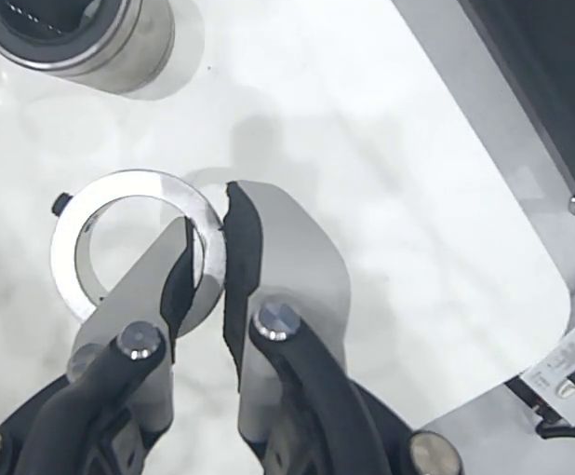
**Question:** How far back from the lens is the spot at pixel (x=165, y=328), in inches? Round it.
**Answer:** 3 in.

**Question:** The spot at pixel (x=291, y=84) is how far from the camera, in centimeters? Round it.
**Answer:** 19 cm.

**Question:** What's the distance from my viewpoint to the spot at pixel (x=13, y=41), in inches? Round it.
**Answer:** 5 in.

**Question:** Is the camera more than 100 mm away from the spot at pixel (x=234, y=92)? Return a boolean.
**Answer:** True

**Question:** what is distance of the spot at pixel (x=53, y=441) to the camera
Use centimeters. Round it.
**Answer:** 6 cm.

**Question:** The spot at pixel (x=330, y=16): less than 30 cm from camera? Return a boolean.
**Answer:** True

